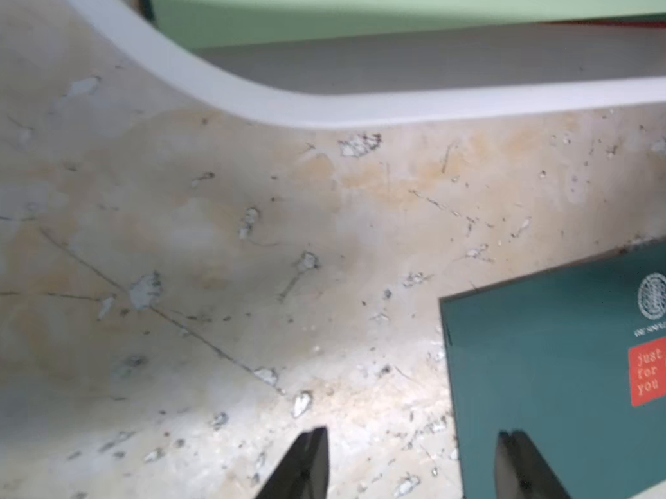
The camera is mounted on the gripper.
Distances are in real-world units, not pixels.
<question>Report the point-to-point distance between point [325, 148] and point [575, 8].</question>
<answer>approximately 101 millimeters</answer>
<question>What depth does the camera see point [325, 148] at?</question>
<answer>approximately 147 millimeters</answer>
<question>Please tell me the depth of point [550, 126] as seen from the camera.</question>
<answer>approximately 161 millimeters</answer>
<question>From this vantage point, how far off is point [580, 319]?</question>
<answer>approximately 174 millimeters</answer>
<question>Give me the range from the camera to point [395, 371].</question>
<answer>approximately 160 millimeters</answer>
<question>How far back from the lens is point [254, 352]?</question>
<answer>approximately 150 millimeters</answer>
